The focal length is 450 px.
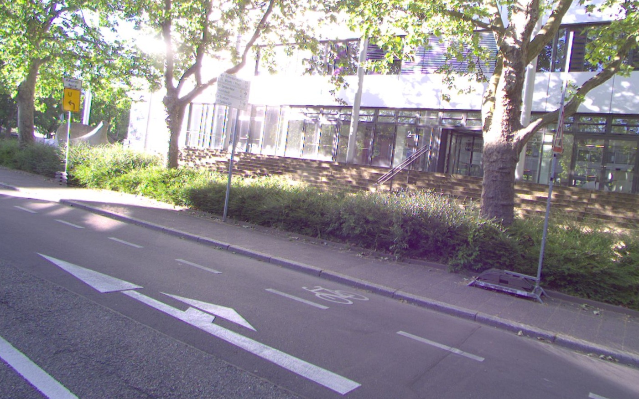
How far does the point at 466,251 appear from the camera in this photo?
8.02m

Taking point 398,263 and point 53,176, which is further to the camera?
point 53,176

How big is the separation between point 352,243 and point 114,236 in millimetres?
4623

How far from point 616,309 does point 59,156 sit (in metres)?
17.2

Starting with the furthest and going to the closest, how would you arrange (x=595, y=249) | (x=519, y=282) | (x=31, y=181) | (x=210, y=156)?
1. (x=210, y=156)
2. (x=31, y=181)
3. (x=595, y=249)
4. (x=519, y=282)

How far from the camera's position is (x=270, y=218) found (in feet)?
36.2

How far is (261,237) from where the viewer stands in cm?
1001

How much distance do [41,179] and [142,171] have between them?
5.53m

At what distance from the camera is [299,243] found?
9778 millimetres

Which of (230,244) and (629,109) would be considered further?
(629,109)

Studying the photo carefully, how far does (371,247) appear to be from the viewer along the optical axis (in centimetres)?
936

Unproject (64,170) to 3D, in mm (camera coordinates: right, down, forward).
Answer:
(-8885, -990, 16661)

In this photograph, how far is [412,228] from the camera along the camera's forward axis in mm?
8719

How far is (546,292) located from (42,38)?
2108cm

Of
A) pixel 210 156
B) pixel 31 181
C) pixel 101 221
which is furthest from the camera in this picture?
pixel 210 156

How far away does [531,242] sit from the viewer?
822cm

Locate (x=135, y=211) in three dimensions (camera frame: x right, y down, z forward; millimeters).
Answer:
(-4679, 280, 12059)

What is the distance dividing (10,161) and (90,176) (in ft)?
21.9

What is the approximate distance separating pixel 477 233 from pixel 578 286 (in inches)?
71.5

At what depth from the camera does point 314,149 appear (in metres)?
29.8

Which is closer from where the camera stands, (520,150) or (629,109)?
(520,150)

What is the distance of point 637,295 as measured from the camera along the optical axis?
6644 mm

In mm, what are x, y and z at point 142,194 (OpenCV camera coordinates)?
(-5257, -151, 14074)
